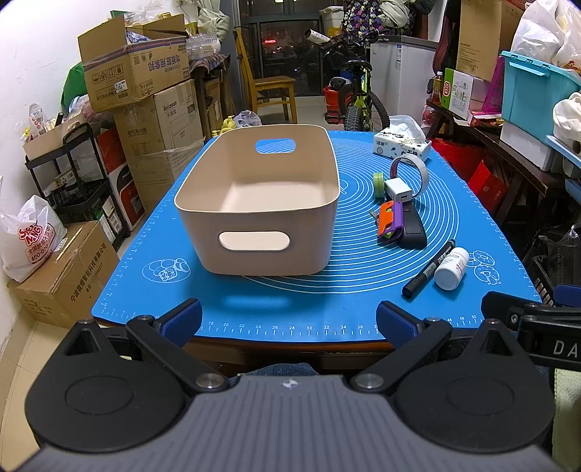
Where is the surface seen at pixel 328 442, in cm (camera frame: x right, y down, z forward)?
(0.7, 3.9, 4.0)

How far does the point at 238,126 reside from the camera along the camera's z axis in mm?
1898

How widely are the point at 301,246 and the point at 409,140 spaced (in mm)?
471

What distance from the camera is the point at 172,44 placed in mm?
901

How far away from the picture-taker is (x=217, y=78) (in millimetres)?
1631

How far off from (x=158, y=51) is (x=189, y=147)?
51.3 cm

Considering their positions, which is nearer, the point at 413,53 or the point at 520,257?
the point at 520,257

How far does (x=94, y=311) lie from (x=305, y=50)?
345.2 cm

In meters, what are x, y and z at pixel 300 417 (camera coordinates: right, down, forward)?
(0.002, 0.037, 0.047)

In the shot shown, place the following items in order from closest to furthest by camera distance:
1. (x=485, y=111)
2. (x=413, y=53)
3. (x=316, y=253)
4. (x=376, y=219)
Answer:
(x=316, y=253), (x=376, y=219), (x=485, y=111), (x=413, y=53)

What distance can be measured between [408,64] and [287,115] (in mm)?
1374

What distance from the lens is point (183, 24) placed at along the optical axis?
951 mm

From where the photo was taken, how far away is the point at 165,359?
6.6 centimetres

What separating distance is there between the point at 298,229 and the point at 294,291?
3.67 inches

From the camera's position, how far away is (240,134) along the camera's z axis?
511mm

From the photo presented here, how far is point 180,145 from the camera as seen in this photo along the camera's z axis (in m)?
1.142

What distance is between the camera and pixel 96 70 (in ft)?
2.277

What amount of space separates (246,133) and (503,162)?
1138 millimetres

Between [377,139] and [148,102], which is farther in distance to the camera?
[148,102]

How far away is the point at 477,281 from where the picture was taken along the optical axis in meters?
0.330

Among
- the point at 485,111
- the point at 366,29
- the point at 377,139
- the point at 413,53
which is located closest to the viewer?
the point at 377,139

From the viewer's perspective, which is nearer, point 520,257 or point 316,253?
point 316,253

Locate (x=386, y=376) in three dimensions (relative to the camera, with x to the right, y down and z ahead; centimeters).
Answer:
(2.5, 3.6, 6.0)
